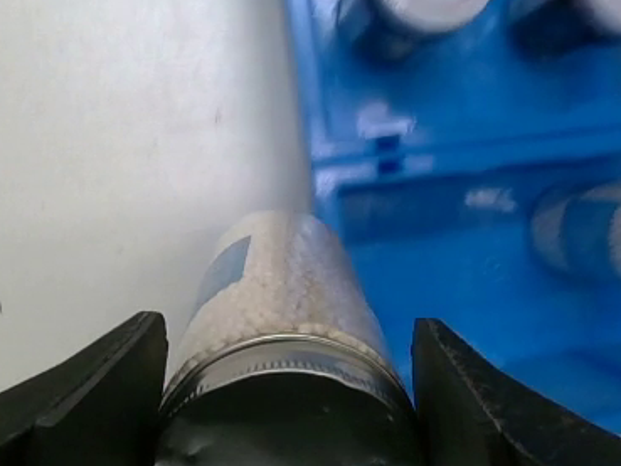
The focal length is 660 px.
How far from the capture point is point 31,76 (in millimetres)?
382

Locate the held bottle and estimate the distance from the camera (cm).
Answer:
(278, 310), 13.6 cm

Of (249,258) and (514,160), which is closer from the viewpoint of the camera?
(249,258)

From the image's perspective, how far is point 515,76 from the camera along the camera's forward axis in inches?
16.50

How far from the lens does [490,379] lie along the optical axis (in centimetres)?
10.2

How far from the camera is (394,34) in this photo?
0.333 meters

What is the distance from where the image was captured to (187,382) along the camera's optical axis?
116 millimetres

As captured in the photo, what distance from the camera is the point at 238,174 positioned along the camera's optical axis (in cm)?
40.1

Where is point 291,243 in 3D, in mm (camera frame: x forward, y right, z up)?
(191, -5, -3)

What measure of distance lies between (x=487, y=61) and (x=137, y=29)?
21.4cm

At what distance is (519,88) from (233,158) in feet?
0.608

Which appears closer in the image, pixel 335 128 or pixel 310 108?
pixel 310 108

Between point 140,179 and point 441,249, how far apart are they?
7.48 inches

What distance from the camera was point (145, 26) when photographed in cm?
39.0

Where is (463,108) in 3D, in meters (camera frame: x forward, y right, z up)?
(0.416, 0.096, 0.078)

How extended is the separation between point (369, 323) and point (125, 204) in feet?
0.906

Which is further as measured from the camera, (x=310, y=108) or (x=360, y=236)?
(x=360, y=236)

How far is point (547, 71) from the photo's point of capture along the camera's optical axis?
1.382 feet
